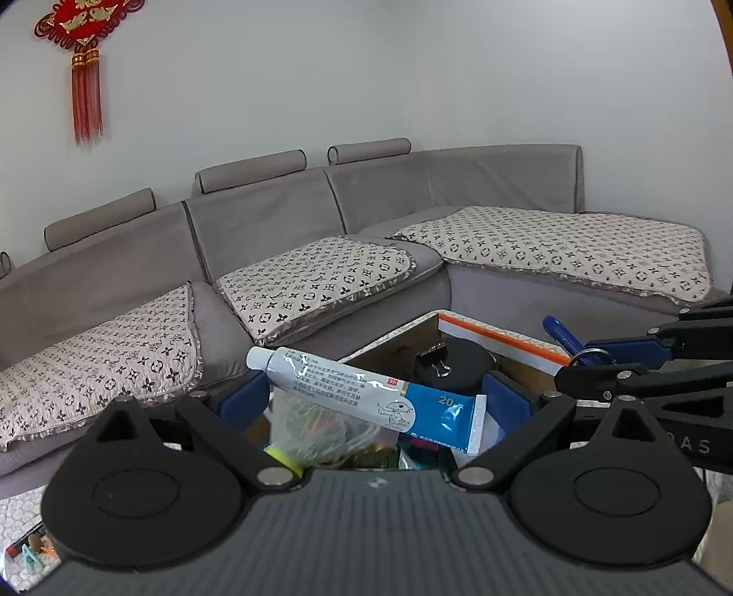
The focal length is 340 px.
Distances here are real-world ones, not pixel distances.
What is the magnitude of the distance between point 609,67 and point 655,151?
452mm

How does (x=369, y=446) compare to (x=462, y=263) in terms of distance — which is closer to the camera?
(x=369, y=446)

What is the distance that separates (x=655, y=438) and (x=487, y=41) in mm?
2120

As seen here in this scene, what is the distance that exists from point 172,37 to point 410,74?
1525 millimetres

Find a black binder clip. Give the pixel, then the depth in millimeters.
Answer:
[435, 358], 276 millimeters

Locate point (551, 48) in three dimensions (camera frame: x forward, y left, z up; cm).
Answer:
(125.2, -85.3, 126.6)

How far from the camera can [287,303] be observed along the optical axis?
94.6cm

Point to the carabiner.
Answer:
(561, 335)

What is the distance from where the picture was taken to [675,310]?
0.664 metres

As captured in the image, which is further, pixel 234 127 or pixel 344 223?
pixel 344 223

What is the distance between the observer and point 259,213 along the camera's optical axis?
1.503 metres

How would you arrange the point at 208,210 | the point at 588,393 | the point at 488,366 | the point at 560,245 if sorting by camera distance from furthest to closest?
1. the point at 208,210
2. the point at 560,245
3. the point at 488,366
4. the point at 588,393

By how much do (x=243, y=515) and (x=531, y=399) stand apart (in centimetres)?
9.0

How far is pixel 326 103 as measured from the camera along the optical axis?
5.531 feet

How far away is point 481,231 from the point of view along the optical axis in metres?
1.324

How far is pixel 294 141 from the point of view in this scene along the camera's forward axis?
1.625 m

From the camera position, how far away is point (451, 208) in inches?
73.58

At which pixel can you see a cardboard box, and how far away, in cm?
(500,339), 33.6 cm

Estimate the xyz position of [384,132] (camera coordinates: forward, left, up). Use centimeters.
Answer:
(195.6, -0.7, 101.8)

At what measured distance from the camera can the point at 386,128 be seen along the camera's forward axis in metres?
1.963
